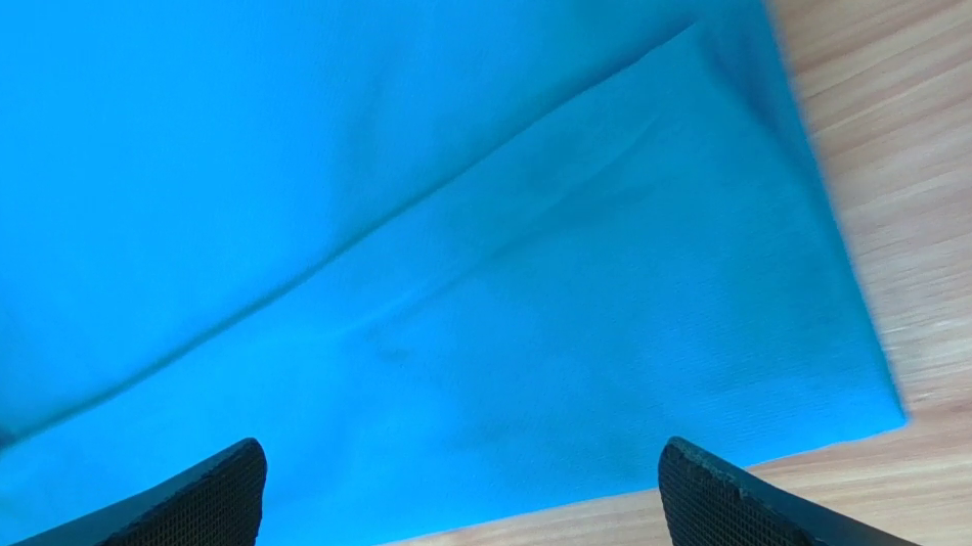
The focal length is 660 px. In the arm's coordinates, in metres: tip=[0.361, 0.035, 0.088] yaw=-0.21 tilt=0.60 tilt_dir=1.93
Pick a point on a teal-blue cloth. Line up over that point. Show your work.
Teal-blue cloth: at (410, 236)
Where the gripper would land: (547, 337)
Offset right in the picture ≈ -0.047 m
Offset up in the picture ≈ 0.030 m
Picture right, in the arm's axes = (cos(yaw), sin(yaw)) = (cos(-0.21), sin(-0.21)) = (0.978, -0.208)
Picture up, in the arm's axes = (-sin(yaw), cos(yaw)) = (0.208, 0.978)
Move = offset right × picture right + offset up × picture up = -0.047 × (0.978, -0.208) + 0.030 × (0.208, 0.978) = (-0.040, 0.039) m
New position = tip + move = (0.361, 0.035) + (-0.040, 0.039) = (0.321, 0.074) m
Length of the move = √((-0.040)² + 0.039²) = 0.056 m
Lined up already (within 0.02 m)? 0.056 ≥ 0.02, so no
